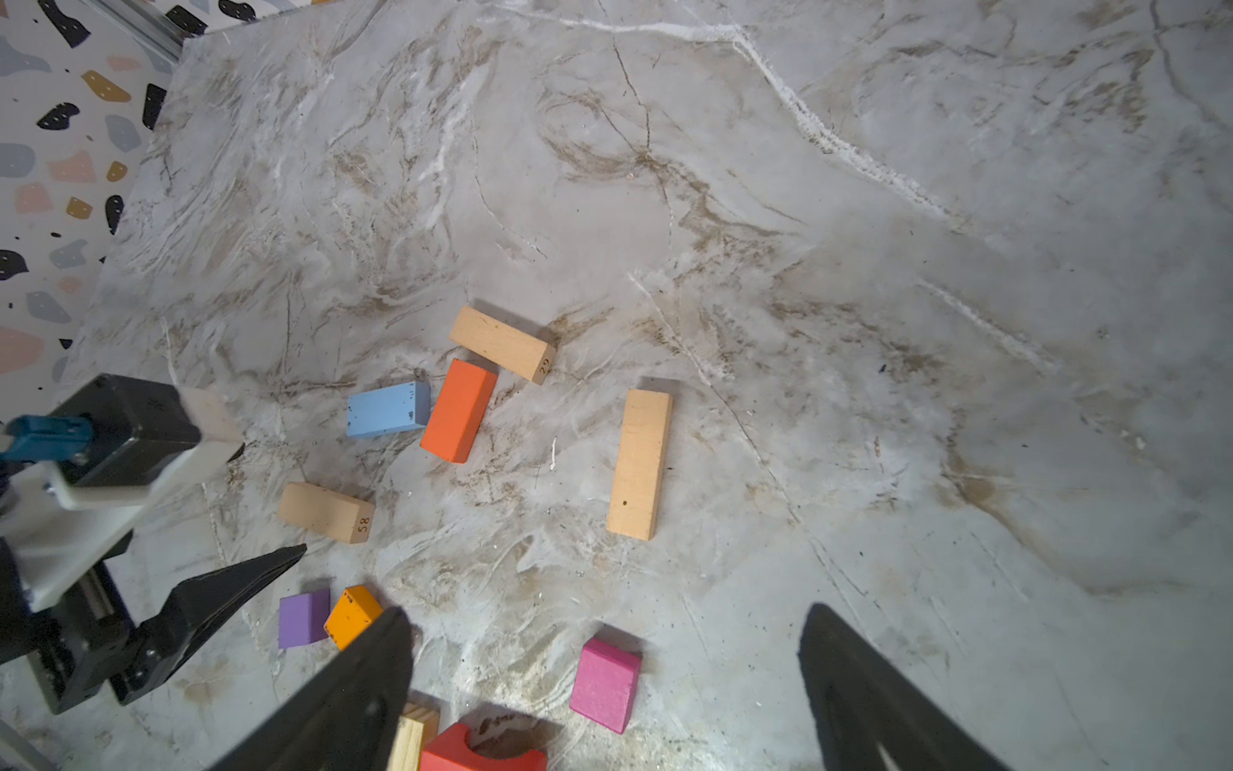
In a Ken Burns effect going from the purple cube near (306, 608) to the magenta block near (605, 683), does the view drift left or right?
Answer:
right
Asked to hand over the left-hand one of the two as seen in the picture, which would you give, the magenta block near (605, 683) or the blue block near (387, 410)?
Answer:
the blue block
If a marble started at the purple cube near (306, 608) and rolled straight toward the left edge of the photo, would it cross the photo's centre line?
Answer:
no
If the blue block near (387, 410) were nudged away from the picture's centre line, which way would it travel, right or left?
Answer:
left
